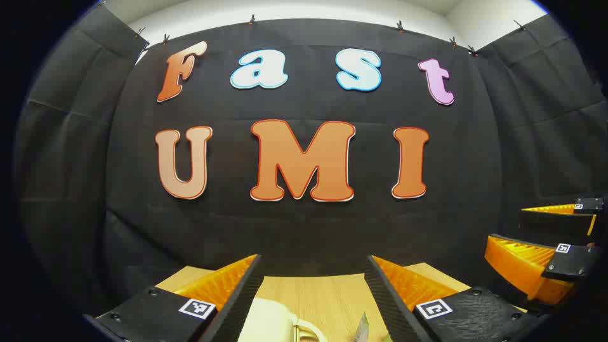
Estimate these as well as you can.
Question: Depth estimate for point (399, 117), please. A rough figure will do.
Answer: approximately 78 cm

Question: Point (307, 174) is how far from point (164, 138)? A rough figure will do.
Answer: approximately 69 cm

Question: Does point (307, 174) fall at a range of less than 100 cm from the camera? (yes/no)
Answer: yes

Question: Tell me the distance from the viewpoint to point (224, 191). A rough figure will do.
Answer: approximately 79 cm

